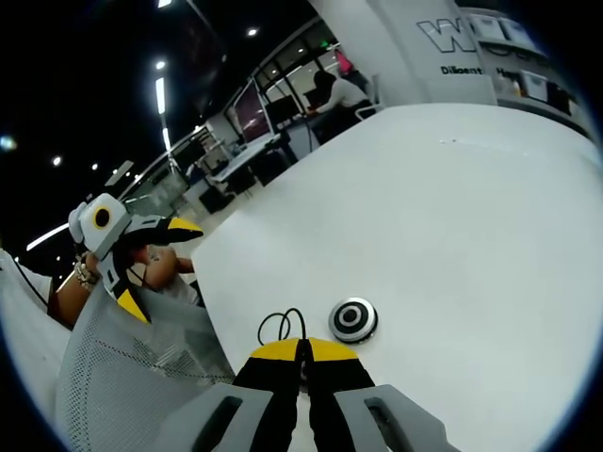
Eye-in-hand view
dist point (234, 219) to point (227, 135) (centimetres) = 532.5
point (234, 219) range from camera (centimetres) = 51.4
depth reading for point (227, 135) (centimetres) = 461.8
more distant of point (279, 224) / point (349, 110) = point (349, 110)
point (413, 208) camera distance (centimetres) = 24.0
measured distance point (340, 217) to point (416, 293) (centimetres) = 17.3
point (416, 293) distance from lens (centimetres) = 15.9
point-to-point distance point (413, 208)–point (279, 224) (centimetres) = 23.6
